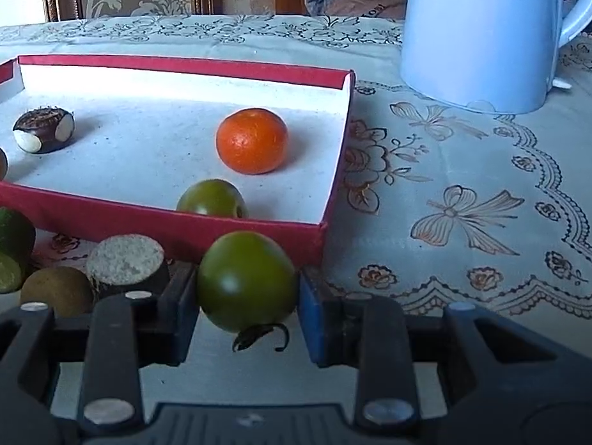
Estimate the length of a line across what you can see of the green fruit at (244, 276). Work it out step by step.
Real size: about 2.7 cm
Edges: (233, 232), (257, 325)
Apparent size = sqrt((257 - 233)^2 + (325 - 232)^2) = 96 px
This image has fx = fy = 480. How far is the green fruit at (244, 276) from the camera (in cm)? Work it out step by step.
Distance = focal length * real size / apparent size = 480 * 2.7 / 96 = 13.5 cm
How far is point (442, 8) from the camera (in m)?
0.37
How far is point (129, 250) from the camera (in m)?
0.19
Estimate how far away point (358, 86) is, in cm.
41.9
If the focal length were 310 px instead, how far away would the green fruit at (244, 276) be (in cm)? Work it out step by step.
Distance = focal length * real size / apparent size = 310 * 2.7 / 96 = 8.7 cm
